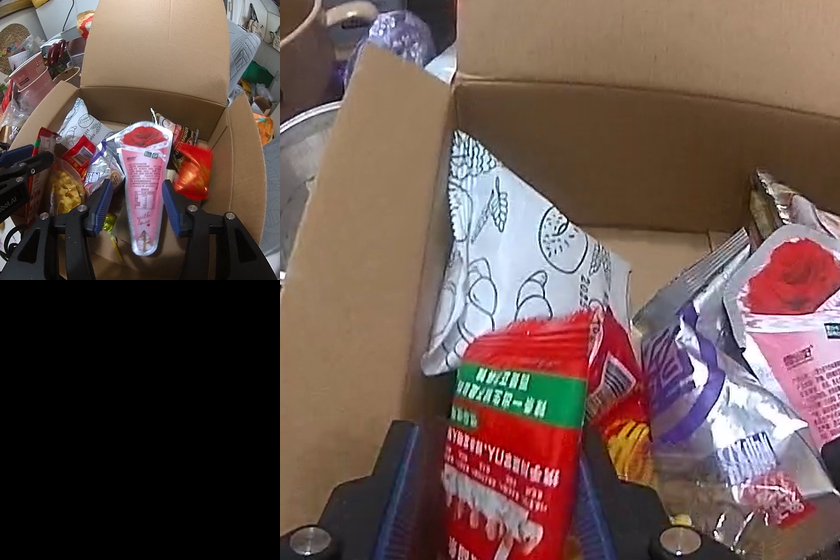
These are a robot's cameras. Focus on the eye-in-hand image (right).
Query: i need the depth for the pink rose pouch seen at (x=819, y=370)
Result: 17.5 cm
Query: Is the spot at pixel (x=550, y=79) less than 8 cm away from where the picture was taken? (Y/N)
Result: N
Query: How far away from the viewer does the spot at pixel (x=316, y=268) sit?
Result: 11.7 cm
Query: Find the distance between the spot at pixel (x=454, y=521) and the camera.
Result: 11.9 cm
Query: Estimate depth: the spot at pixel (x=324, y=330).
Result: 11.3 cm
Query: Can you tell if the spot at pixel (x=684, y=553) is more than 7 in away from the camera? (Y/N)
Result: N
